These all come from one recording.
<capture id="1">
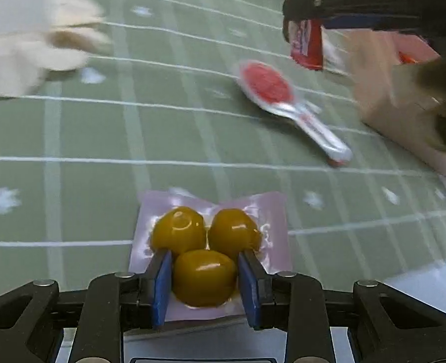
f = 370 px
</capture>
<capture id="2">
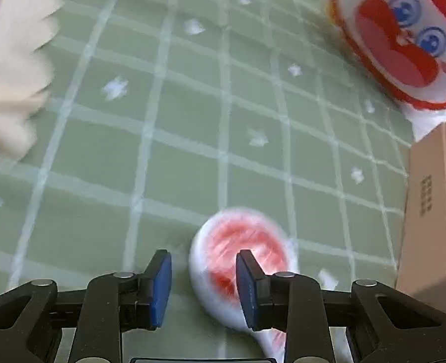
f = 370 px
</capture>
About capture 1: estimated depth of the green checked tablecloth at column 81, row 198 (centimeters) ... 18.5
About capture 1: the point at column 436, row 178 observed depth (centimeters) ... 38.2
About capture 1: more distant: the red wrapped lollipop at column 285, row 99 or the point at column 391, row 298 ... red wrapped lollipop at column 285, row 99
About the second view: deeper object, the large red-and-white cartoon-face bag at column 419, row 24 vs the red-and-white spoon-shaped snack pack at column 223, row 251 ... large red-and-white cartoon-face bag
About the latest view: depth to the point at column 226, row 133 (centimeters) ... 24.4
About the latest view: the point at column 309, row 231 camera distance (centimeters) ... 23.7
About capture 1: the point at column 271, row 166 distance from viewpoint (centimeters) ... 26.4
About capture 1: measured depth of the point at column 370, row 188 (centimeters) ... 30.7
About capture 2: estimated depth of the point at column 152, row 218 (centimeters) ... 18.8
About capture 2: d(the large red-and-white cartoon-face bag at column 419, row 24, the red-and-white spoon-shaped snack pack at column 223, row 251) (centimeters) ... 34.2
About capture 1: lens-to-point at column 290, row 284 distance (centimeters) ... 9.7
